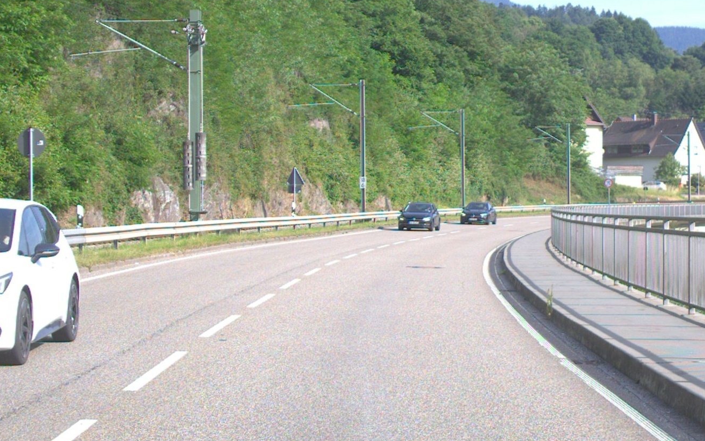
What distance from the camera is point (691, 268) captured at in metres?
23.8

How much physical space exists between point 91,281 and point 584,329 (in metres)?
6.20

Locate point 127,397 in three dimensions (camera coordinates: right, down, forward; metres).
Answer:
(-1.75, 1.36, 14.23)

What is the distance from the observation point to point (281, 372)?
16601mm

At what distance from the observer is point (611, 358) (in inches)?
737

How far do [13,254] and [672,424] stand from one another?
7.47m

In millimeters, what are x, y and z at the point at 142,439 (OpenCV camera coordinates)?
(-1344, 1389, 11755)

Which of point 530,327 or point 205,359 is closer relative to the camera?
point 205,359

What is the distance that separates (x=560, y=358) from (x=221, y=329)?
4.63 m

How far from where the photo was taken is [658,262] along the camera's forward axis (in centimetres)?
2724

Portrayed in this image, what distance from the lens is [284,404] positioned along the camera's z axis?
551 inches

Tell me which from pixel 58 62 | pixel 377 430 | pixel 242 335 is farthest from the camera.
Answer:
pixel 58 62

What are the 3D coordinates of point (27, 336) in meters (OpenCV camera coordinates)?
(-3.08, 1.09, 17.44)

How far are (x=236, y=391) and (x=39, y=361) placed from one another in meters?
3.10

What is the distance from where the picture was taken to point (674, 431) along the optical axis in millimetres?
12686

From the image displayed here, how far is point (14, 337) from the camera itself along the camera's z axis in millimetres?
17408

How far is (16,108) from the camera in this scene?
6739 centimetres

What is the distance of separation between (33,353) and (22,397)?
3.92 metres

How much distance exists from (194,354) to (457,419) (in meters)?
5.62

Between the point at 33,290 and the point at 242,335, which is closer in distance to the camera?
the point at 33,290

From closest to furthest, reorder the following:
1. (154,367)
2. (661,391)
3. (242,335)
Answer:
(661,391)
(154,367)
(242,335)

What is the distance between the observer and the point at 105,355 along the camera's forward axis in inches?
712

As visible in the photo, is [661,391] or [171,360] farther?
[171,360]
